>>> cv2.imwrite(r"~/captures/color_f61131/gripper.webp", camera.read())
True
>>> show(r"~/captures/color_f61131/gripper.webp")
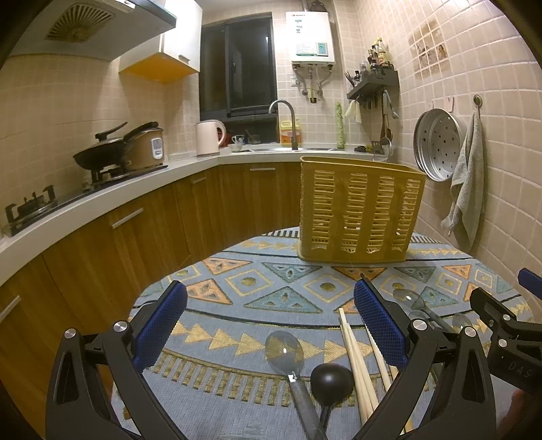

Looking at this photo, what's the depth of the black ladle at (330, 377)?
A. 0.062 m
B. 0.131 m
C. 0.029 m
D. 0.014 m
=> B
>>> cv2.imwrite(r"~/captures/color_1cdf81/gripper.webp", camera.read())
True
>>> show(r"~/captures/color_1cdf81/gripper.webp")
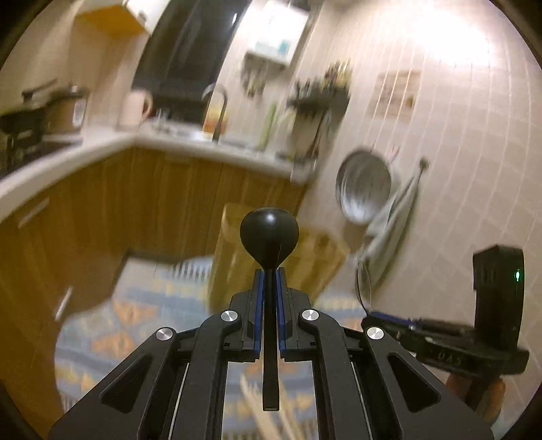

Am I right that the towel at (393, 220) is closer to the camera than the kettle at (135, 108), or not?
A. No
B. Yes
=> B
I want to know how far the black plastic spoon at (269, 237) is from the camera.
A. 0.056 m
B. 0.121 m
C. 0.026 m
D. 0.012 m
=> B
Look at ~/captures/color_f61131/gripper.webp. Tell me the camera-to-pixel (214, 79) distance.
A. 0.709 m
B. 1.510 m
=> B
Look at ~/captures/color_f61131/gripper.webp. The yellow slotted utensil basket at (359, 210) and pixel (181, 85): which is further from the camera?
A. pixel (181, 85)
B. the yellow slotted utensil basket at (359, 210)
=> A
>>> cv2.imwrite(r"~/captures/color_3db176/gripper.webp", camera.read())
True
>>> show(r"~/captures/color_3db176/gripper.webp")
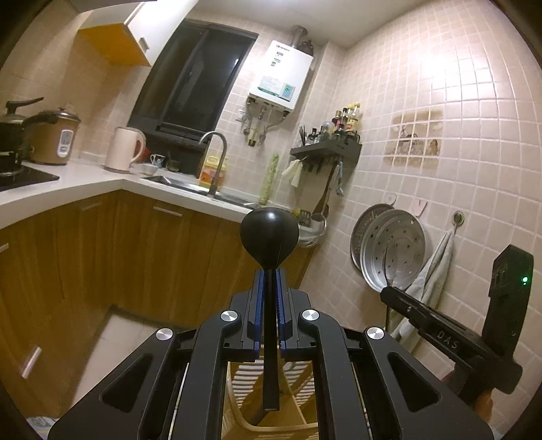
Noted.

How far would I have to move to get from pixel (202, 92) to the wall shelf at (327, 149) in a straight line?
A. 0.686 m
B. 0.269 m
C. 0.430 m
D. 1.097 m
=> D
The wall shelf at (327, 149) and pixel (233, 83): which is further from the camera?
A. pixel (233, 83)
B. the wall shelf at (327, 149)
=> A
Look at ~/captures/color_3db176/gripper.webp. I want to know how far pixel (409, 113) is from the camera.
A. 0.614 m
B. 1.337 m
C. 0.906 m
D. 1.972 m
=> A
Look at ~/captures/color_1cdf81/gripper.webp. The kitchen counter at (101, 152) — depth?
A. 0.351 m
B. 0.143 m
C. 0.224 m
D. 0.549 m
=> D
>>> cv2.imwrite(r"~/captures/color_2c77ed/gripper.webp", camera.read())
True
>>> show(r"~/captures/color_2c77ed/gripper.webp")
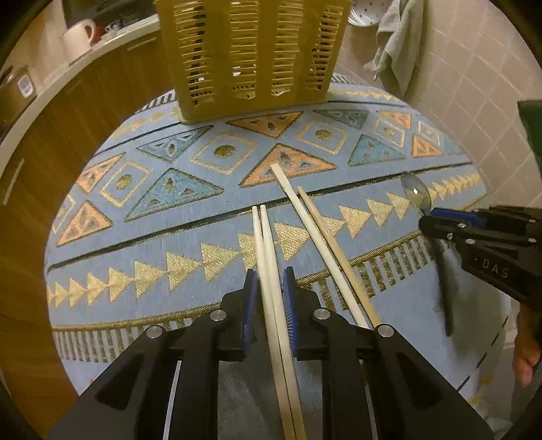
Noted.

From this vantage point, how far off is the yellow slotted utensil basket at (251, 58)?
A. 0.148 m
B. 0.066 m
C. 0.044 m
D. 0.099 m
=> A
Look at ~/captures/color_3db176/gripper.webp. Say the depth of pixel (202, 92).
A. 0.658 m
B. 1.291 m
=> B
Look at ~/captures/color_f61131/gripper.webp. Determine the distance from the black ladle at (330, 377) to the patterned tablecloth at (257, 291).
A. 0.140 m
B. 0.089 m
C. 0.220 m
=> A
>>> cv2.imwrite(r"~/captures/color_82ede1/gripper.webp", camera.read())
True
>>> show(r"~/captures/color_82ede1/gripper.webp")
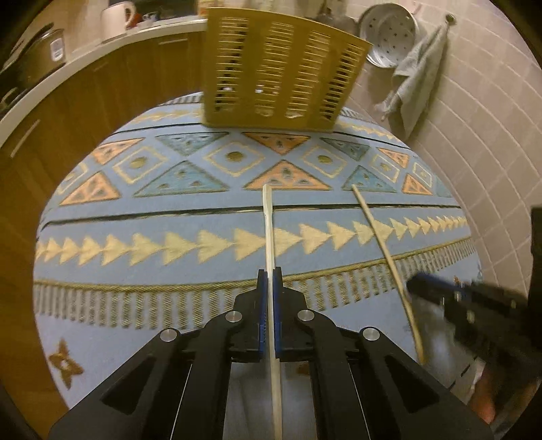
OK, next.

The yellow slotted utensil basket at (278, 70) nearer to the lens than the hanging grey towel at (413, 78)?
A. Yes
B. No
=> A
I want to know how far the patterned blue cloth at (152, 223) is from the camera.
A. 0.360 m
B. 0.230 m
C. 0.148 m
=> C
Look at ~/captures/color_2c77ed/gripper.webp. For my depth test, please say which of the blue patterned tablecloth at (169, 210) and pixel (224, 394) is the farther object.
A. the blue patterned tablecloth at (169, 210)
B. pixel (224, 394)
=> A
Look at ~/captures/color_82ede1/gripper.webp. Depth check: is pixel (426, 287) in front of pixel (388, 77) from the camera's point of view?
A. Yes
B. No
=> A
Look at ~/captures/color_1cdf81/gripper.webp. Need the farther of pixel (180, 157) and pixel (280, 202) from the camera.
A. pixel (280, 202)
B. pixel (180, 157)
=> A
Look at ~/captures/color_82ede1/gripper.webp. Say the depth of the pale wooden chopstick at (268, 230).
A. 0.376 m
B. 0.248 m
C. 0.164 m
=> C
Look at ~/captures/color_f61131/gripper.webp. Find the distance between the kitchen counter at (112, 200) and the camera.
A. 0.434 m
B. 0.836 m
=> A
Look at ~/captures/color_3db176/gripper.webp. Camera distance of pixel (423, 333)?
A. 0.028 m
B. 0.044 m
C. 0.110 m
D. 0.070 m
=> C
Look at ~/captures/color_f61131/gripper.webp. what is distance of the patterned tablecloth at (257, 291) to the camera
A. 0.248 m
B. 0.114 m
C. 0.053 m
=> A
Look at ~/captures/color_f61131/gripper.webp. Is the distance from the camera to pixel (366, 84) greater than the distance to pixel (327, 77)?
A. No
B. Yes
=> A
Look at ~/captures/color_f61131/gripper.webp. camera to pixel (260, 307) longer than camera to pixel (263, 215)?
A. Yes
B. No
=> B
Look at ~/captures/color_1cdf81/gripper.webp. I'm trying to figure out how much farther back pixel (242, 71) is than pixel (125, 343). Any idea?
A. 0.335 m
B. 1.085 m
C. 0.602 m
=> B
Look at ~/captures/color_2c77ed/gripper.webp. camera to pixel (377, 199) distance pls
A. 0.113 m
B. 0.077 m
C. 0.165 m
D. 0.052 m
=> C
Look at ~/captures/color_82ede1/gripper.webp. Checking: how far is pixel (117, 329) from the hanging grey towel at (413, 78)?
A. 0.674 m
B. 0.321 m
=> A
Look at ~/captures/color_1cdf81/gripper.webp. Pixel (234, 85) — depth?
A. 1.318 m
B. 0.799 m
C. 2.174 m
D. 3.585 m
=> A
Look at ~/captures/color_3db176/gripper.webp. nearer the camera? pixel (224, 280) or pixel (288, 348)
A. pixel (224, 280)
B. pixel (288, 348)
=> B
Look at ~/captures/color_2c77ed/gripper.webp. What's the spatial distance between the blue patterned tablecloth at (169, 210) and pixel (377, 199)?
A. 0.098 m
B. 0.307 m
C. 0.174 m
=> C
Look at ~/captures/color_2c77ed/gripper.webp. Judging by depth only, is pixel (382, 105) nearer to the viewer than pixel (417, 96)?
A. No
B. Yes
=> B
